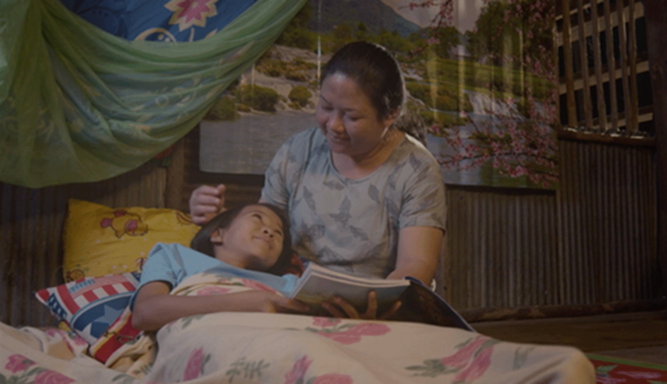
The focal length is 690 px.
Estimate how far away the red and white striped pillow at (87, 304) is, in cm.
160.7
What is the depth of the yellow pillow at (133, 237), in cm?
184.3
